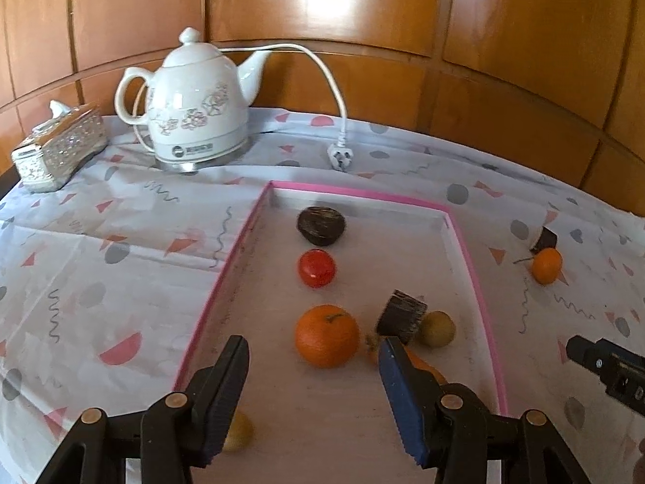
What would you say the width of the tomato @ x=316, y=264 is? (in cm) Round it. Roughly 3 centimeters.
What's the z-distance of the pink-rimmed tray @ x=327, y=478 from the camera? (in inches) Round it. Roughly 5 inches.
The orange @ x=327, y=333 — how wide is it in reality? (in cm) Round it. Roughly 4 centimeters.
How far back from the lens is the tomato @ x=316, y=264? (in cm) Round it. Roughly 22 centimeters.
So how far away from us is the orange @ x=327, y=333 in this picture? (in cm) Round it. Roughly 17 centimeters.
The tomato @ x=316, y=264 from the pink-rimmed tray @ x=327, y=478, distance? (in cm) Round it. Roughly 15 centimeters.
